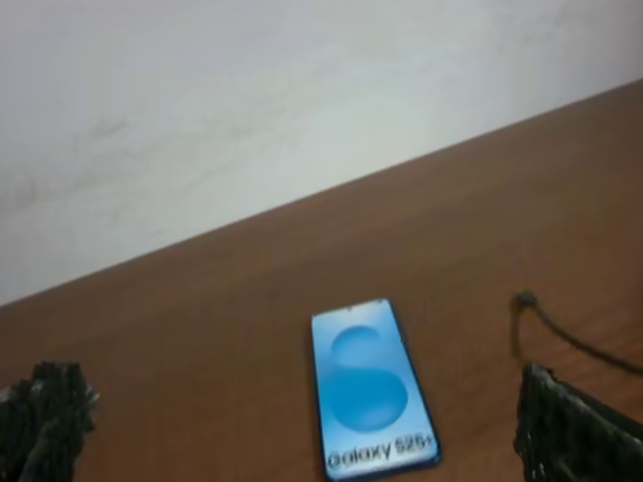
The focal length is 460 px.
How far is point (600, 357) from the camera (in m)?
0.320
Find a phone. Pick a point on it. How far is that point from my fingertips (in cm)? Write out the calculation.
Where the fingertips would meet: at (307, 392), depth: about 9.5 cm
Phone: at (377, 432), depth: about 30.3 cm
Forward = object depth - fingertip depth = 30.3 - 9.5 = 20.8 cm
Right of the fingertips: about 4.5 cm
Down from the fingertips: about 10.1 cm
Straight-line distance = sqrt(forward^2 + right^2 + down^2) = sqrt(20.8^2 + 4.5^2 + 10.1^2) = 23.6 cm
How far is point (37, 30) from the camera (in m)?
0.490
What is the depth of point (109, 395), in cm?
40.5
